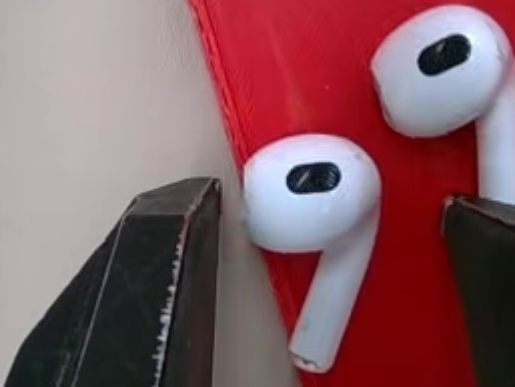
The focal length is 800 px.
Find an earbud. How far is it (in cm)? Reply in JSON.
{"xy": [311, 185], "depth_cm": 9.6}
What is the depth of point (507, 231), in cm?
8.5
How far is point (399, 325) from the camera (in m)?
0.107
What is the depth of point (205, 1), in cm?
10.5
